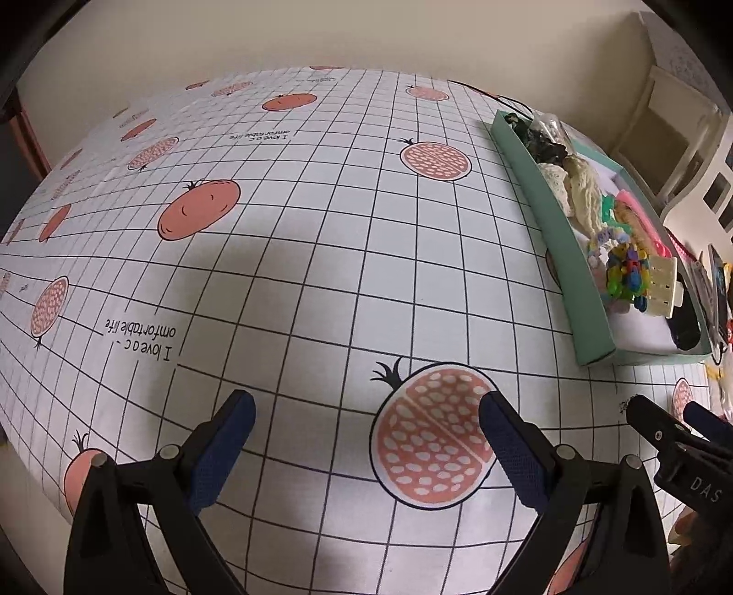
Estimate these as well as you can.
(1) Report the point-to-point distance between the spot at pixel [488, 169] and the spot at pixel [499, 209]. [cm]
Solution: I get 5.9 centimetres.
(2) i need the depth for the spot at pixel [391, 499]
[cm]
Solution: Around 10.0 centimetres.
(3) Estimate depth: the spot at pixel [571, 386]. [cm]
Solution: Around 12.6 centimetres.
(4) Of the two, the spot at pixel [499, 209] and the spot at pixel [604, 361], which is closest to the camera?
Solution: The spot at pixel [604, 361] is closer to the camera.
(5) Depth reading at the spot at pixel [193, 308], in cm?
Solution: The depth is 13.6 centimetres.
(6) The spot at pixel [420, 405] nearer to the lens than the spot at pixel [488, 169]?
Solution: yes
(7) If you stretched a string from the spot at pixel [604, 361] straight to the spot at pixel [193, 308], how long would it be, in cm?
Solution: roughly 25.4 centimetres
